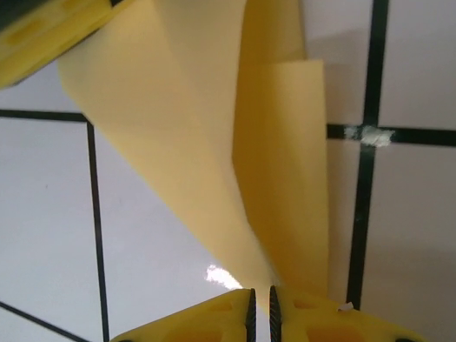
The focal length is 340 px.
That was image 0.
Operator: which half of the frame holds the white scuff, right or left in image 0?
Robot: Right.
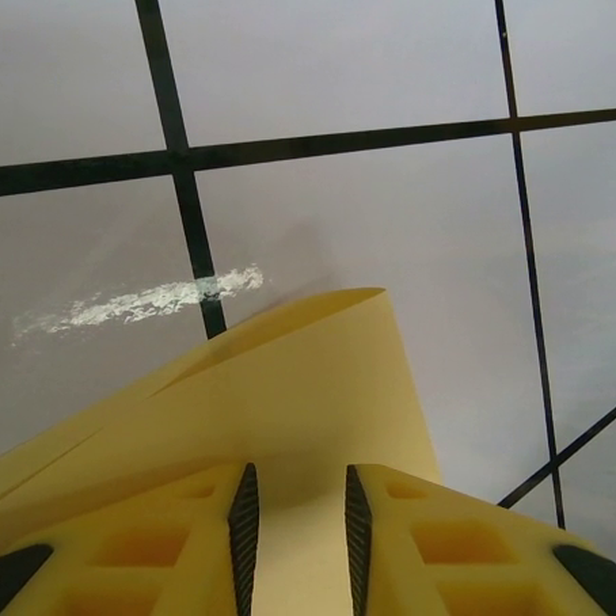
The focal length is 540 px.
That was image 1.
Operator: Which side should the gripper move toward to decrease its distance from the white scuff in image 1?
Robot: Left.
